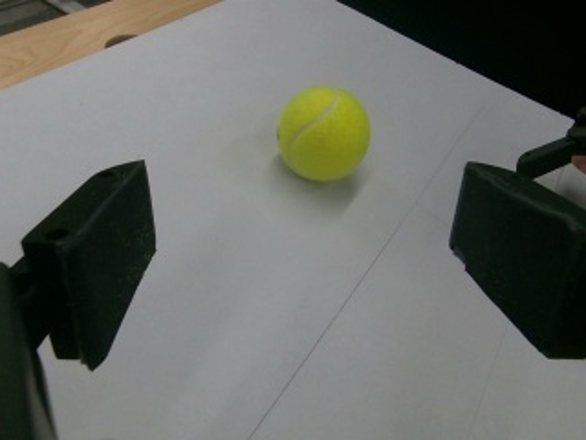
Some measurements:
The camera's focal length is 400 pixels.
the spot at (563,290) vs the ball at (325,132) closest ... the spot at (563,290)
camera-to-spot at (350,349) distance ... 9.1 inches
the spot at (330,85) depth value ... 15.5 inches
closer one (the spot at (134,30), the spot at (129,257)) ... the spot at (129,257)
